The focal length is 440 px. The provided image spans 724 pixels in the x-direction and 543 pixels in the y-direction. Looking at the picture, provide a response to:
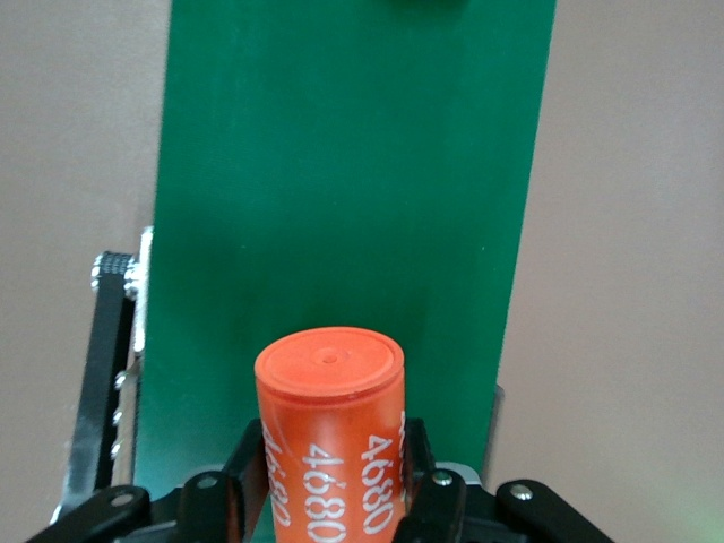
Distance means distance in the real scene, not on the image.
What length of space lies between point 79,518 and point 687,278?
36.5 cm

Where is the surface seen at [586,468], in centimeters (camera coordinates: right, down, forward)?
(15.6, 13.6, 30.7)

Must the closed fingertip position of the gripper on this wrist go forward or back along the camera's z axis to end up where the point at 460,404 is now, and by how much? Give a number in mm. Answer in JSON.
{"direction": "forward", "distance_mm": 31}

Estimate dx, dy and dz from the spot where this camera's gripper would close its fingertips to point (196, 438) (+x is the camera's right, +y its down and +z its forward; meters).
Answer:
(-0.057, 0.002, 0.009)

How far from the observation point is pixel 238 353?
17.2 cm

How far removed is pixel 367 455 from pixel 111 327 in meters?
0.13

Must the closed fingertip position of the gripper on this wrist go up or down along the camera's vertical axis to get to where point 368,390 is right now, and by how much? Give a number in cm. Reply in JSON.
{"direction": "up", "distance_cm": 3.2}

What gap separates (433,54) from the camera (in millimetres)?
176

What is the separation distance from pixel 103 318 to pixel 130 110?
0.10 metres

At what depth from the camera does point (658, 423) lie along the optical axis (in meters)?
0.32

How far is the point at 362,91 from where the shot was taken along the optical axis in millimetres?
171

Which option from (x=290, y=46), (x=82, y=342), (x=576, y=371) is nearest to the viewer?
(x=290, y=46)

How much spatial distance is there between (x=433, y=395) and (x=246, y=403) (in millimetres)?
80

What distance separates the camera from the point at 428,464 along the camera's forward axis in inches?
4.92

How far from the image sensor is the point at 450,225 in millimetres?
184

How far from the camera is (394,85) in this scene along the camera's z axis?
174 mm

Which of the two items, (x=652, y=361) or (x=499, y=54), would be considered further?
(x=652, y=361)

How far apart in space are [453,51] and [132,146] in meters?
0.16

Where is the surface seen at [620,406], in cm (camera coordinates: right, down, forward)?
(18.1, 9.2, 30.8)

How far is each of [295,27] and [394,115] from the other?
4.9 centimetres

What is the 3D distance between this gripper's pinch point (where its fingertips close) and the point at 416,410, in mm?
43

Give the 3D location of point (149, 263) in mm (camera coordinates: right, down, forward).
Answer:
(-80, -5, 161)

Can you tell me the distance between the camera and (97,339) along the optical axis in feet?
0.60

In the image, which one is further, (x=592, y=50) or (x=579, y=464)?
(x=579, y=464)

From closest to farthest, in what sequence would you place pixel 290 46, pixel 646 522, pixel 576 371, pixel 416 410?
pixel 290 46 → pixel 416 410 → pixel 576 371 → pixel 646 522

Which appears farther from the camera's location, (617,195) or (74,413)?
(617,195)

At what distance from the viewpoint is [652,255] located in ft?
0.98
